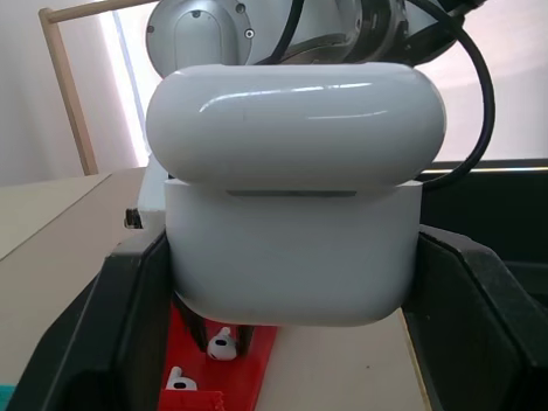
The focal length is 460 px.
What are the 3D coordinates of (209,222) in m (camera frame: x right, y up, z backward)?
(-0.012, -0.003, -0.086)

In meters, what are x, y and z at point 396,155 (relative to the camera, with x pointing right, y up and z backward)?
(0.019, 0.008, -0.075)

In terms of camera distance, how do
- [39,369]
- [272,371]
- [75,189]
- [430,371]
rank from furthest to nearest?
[75,189]
[272,371]
[430,371]
[39,369]

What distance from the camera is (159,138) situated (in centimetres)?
7.7

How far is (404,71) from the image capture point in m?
0.077

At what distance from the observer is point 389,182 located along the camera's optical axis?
7.9 centimetres

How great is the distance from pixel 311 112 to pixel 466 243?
38 millimetres

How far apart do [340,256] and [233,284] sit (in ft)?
0.070

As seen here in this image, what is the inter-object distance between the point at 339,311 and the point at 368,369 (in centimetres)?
15.9

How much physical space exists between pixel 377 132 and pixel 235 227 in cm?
3.1

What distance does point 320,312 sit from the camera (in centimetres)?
8.9

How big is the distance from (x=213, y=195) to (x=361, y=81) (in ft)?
0.107

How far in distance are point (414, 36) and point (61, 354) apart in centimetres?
30.1

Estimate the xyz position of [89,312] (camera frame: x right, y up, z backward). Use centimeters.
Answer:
(-2.7, -1.6, -6.5)

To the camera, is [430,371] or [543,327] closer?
[543,327]

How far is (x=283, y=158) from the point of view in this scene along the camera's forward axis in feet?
0.247

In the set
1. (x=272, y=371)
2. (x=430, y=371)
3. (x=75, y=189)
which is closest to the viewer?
(x=430, y=371)

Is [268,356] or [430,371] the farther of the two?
[268,356]

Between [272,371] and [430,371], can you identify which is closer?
[430,371]

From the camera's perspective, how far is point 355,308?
0.088 metres

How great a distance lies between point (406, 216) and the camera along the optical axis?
86 mm

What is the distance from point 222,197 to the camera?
8.5cm

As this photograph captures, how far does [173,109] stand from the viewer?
0.075 m
